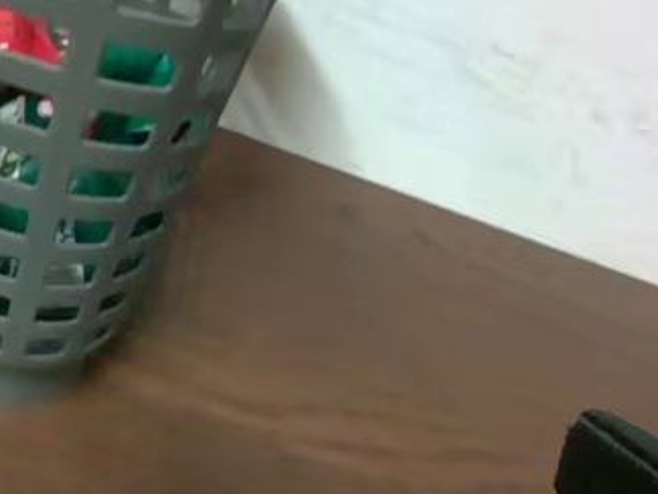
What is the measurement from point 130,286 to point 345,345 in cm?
19.3

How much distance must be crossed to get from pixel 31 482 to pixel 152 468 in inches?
2.24

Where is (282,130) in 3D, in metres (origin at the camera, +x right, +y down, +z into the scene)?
(-0.046, -0.112, 0.634)

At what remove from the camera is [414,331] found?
482 mm

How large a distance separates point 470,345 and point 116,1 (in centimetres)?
38.9

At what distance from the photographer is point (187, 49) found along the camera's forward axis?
0.612 feet

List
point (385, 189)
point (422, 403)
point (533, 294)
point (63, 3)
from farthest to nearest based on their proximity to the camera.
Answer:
point (385, 189) → point (533, 294) → point (422, 403) → point (63, 3)

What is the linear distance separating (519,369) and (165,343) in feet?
0.860

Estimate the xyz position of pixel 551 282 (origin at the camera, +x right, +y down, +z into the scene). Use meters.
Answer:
(0.193, 0.031, 0.635)

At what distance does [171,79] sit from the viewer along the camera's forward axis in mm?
194

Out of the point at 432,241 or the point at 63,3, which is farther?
the point at 432,241

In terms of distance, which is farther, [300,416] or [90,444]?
[300,416]

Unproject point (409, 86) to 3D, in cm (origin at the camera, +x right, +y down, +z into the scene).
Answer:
(7.0, -14.5, 61.2)

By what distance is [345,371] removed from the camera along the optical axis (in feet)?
1.367

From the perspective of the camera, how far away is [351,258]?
52.8cm

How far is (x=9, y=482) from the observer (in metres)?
0.263

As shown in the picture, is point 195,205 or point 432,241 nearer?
point 195,205

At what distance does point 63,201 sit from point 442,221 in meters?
0.482

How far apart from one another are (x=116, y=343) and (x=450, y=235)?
1.193 ft

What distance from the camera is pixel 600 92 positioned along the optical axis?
2.023ft

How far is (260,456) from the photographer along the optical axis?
1.102 ft

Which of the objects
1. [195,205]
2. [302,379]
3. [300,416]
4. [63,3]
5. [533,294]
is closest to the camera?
[63,3]

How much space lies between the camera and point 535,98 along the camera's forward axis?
61.9 centimetres
